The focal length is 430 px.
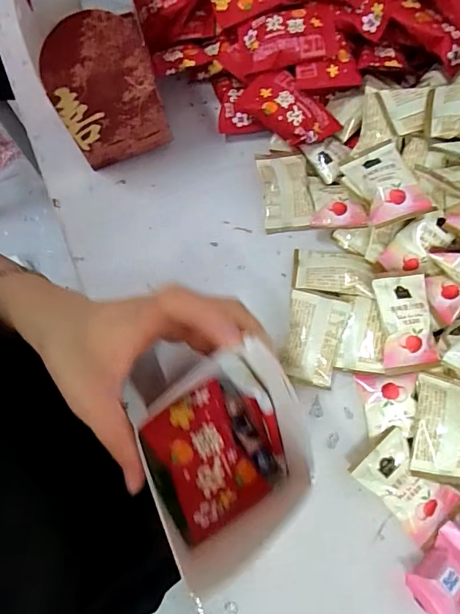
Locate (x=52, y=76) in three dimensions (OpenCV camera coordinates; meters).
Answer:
(-0.118, -0.153, 0.287)

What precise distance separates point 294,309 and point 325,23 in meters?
0.250

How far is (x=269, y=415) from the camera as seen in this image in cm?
23.8

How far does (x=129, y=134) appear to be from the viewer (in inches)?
13.87

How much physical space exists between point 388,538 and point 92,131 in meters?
0.359

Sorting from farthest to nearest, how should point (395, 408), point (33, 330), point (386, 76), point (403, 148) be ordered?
1. point (386, 76)
2. point (403, 148)
3. point (395, 408)
4. point (33, 330)

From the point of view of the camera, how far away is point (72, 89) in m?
0.300

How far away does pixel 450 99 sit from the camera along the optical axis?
12.32 inches

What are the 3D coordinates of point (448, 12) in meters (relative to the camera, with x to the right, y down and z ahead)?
(0.166, -0.224, 0.330)

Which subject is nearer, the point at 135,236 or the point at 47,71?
the point at 47,71

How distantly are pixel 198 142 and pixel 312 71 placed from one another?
11.2 centimetres

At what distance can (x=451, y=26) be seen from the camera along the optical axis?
336mm

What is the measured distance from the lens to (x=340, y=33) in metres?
0.368

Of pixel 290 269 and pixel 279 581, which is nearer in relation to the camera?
pixel 279 581

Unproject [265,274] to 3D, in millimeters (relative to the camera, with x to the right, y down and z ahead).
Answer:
(28, -26, 343)

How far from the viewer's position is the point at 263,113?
367 millimetres

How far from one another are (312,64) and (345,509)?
346mm

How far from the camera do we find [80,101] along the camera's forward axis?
311 mm

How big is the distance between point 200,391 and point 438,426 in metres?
0.157

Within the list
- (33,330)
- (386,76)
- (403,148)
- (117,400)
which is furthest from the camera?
(386,76)

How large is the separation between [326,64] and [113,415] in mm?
323

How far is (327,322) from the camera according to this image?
314 millimetres

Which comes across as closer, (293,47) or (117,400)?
(117,400)
